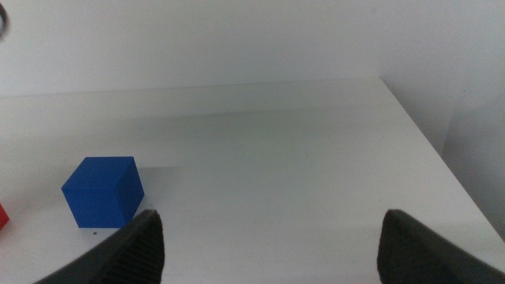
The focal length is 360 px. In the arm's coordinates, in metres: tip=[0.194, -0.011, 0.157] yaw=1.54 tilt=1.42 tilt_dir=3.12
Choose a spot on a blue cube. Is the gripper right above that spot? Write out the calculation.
Blue cube: at (102, 189)
Spot straight below the gripper: below the image
Error right in the image ≈ -0.144 m
Error up in the image ≈ 0.166 m
Image right, in the arm's axes = (cos(yaw), sin(yaw)) = (cos(1.54), sin(1.54)) = (0.031, 1.000)
Image up, in the arm's axes = (-sin(yaw), cos(yaw)) = (-1.000, 0.031)
Move = error right × image right + error up × image up = -0.144 × (0.031, 1.000) + 0.166 × (-1.000, 0.031) = (-0.170, -0.139) m
Target = tip + move = (0.194, -0.011) + (-0.170, -0.139) = (0.024, -0.150) m
Distance to move = √((-0.170)² + (-0.139)²) = 0.220 m
Lined up (within 0.02 m)? 0.220 ≥ 0.02, so no
